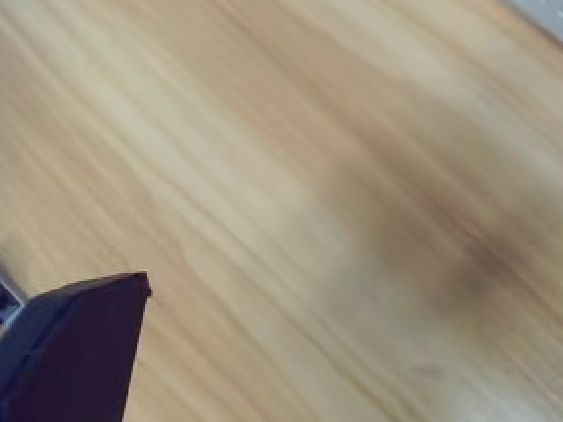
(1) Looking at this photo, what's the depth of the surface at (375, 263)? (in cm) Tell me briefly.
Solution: Looks like 26.7cm.
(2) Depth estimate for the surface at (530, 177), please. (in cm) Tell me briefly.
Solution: About 26.0cm from the camera.
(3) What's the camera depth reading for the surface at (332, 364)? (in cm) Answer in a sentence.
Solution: That's 26.1cm.
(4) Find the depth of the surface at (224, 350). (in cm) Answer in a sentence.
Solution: I'd estimate 27.5cm.
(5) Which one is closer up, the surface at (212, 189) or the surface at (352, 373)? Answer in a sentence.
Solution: I'd say the surface at (352, 373).
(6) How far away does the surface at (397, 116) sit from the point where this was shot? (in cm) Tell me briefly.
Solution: Somewhere near 28.3cm.
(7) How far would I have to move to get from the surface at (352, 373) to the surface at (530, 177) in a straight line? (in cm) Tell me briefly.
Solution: Just about 12.1cm.
